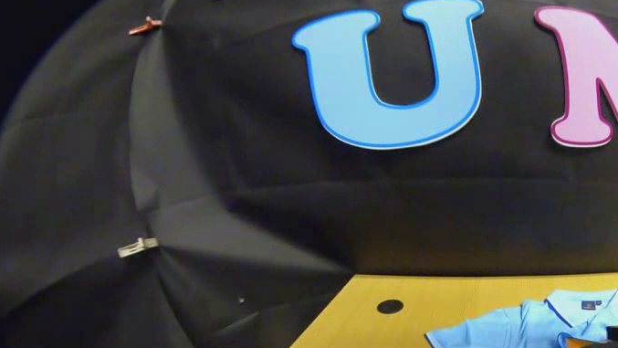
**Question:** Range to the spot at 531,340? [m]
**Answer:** 0.283 m

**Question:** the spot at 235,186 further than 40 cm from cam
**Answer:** Yes

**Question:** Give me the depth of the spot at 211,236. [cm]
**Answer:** 66.8 cm

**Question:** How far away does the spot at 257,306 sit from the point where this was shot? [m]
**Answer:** 0.679 m

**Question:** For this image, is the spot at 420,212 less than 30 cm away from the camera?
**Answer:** No

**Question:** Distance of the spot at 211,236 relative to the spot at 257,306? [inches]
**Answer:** 9.2 in

